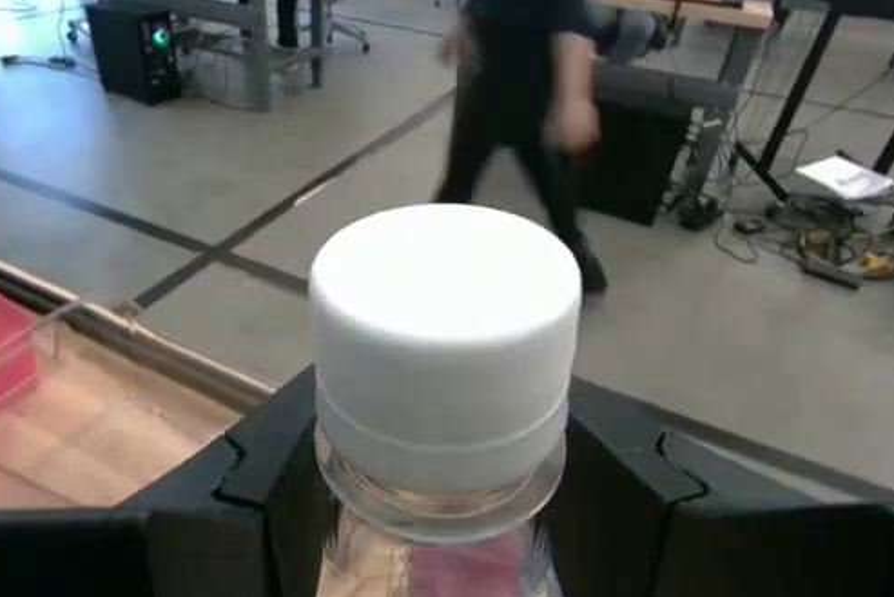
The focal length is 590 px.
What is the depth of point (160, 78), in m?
3.400
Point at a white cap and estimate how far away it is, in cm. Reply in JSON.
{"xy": [447, 282], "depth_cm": 5.7}
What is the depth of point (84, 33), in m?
4.062
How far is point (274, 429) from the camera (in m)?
0.077
